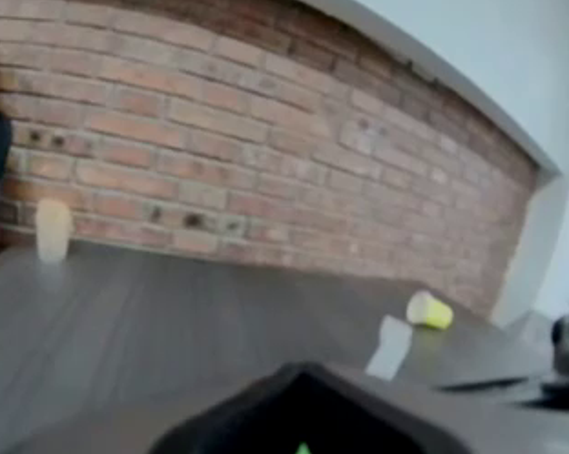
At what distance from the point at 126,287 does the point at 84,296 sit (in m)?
0.073

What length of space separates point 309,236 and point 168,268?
1.179ft

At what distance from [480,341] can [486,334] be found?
0.069 m

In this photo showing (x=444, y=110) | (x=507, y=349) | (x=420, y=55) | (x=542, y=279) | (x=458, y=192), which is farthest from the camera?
(x=542, y=279)

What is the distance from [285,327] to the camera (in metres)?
0.428

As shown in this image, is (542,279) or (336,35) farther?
(542,279)

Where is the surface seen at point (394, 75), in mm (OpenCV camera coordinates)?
(310, -432, 690)

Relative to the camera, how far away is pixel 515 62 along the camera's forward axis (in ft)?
2.192

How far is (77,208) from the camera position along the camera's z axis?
52.9 centimetres

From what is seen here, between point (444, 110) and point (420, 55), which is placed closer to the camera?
point (420, 55)

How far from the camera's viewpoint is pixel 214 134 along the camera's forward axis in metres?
0.589

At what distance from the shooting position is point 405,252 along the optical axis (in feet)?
2.796

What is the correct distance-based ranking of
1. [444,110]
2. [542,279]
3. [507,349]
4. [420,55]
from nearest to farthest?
1. [507,349]
2. [420,55]
3. [444,110]
4. [542,279]

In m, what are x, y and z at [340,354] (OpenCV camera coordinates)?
(0.082, 0.191, 0.384)

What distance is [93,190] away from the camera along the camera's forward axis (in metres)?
0.534

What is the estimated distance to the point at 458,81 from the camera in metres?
0.650

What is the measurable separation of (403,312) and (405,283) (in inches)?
10.37

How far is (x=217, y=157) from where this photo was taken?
60.3 centimetres

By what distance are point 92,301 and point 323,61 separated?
0.698 meters

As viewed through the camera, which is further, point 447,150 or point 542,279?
point 542,279

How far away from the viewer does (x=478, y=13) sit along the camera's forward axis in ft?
1.902

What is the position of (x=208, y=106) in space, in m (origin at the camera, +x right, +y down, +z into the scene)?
(-0.168, -0.265, 0.570)

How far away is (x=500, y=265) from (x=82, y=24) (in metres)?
1.728
